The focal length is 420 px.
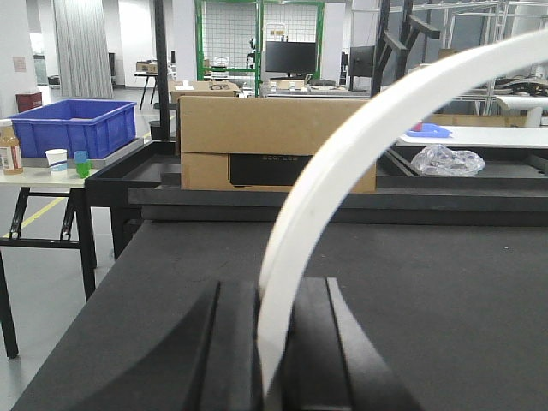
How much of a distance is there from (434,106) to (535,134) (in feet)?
8.82

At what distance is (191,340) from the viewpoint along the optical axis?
0.08 meters

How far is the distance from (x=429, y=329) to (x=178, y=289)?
40.0cm

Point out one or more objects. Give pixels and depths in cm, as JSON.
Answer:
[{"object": "white curved PVC pipe strip", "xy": [360, 145], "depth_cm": 8.6}, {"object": "crumpled plastic bag", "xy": [448, 160], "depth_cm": 169.7}, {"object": "blue bin", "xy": [72, 129], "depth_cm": 148.8}, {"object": "cardboard box", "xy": [274, 142], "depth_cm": 96.6}]

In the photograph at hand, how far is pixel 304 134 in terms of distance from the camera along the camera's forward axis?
96.4cm

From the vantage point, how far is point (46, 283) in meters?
2.08

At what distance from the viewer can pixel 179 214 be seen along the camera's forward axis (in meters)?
0.99

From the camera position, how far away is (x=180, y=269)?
788 millimetres

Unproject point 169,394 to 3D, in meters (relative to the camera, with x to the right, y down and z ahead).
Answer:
(-0.014, 0.031, 0.064)

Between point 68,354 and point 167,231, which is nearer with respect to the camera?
point 68,354

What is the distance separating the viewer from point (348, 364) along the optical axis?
76 millimetres

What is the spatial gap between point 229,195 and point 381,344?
489 mm

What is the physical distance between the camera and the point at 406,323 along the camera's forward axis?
64.4cm

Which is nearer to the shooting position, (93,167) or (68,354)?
(68,354)

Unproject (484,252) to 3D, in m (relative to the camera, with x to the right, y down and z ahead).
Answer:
(0.449, 0.134, 0.876)

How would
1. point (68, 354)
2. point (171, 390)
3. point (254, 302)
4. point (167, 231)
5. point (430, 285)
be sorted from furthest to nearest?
1. point (167, 231)
2. point (430, 285)
3. point (68, 354)
4. point (254, 302)
5. point (171, 390)

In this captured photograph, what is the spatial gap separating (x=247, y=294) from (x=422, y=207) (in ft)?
3.15

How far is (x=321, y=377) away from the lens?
0.240 feet
